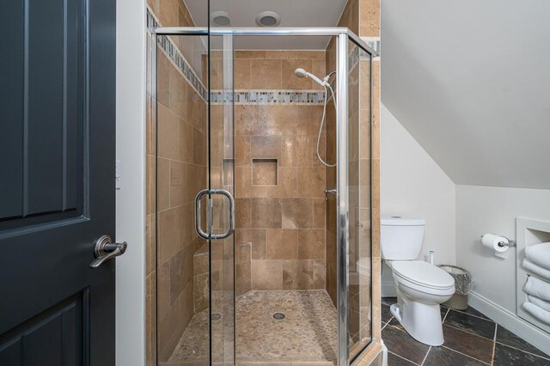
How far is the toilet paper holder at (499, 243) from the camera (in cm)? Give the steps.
Endpoints: (481, 239), (515, 242)
True size ≈ 25.8 cm
Size in the image = sqrt((515 - 481)^2 + (242 - 239)^2) = 34 px
Focal length ≈ 230 px
Depth = focal length * true size / size in the image = 230 * 25.8 / 34 = 174.5 cm
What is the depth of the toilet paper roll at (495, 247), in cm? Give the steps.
Endpoints: (481, 238), (509, 248)
True size ≈ 23.4 cm
Size in the image = sqrt((509 - 481)^2 + (248 - 238)^2) = 30 px
Depth = focal length * true size / size in the image = 230 * 23.4 / 30 = 179.4 cm
